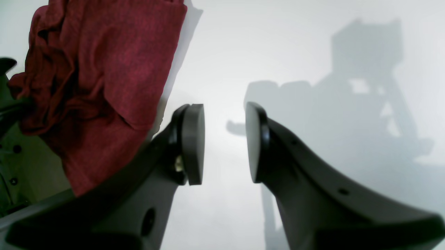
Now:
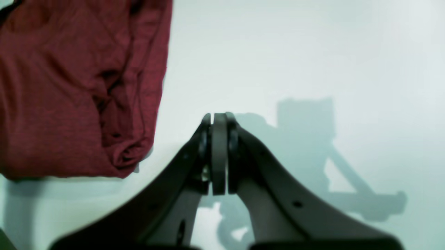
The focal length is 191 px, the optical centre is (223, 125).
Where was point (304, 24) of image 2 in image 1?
[344, 111]
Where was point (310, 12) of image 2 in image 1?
[356, 102]
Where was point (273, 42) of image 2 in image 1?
[309, 116]
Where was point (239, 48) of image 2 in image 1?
[277, 109]
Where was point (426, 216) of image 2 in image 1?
out of view
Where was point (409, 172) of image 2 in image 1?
out of view
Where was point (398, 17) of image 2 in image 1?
[436, 139]
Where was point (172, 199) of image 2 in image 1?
on the gripper
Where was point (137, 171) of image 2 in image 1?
hidden
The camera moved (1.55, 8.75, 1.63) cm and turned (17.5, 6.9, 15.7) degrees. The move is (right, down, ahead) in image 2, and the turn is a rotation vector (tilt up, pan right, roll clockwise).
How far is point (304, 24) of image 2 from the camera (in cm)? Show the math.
In image 1: (344, 111)
Lens distortion: small
Without the rotation = (344, 111) rotated by (-17.5, -6.9, -15.7) degrees = (314, 141)
Shift in y = 141 - 24 = 117 px
Pixels from centre = 141 - 125 = 16 px
Depth = (focal length * move down - pixels from centre * move ahead) / shift = (191 * 8.75 - 16 * 1.63) / 117 = (1671.25 - 26.08) / 117 = 1645.17 / 117 = 14.1 cm
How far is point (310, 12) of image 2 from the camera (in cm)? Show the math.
In image 1: (356, 102)
Lens distortion: small
Without the rotation = (356, 102) rotated by (-17.5, -6.9, -15.7) degrees = (320, 130)
Shift in y = 130 - 12 = 118 px
Pixels from centre = 130 - 125 = 5 px
Depth = (focal length * move down - pixels from centre * move ahead) / shift = (191 * 8.75 - 5 * 1.63) / 118 = (1671.25 - 8.15) / 118 = 1663.1 / 118 = 14.1 cm
